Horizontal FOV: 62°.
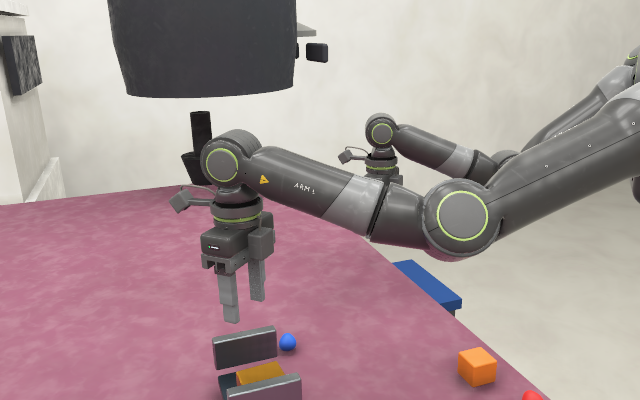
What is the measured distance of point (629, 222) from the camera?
3756 mm

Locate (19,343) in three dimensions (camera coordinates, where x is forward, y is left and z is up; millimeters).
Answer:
(934, 530, -253)

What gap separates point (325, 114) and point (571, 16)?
227.3cm

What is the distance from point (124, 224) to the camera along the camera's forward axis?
4.934 feet

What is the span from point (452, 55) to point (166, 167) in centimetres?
231.8

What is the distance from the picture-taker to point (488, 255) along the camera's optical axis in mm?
3283

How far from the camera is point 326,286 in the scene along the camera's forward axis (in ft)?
3.643

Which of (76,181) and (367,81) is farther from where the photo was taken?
(367,81)

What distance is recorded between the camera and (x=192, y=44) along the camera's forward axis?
1.495 meters

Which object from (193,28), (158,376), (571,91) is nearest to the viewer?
(158,376)

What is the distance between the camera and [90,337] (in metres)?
0.947

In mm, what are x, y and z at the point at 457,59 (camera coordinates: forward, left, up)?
(4135, -1074, 1098)

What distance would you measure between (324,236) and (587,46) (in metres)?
4.120

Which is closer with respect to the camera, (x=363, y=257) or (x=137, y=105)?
(x=363, y=257)

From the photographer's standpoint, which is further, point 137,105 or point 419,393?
point 137,105

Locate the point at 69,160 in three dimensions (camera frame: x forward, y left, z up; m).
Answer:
(3.407, 1.613, 0.254)

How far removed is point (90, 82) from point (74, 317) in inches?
105.46

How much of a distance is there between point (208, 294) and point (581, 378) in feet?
5.675

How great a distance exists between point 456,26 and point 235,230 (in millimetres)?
3819

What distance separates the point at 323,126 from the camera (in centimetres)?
392.2

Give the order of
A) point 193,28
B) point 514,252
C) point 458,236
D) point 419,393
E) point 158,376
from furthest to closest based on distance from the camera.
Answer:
point 514,252
point 193,28
point 158,376
point 419,393
point 458,236

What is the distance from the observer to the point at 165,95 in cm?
157.0

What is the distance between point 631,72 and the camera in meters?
1.036
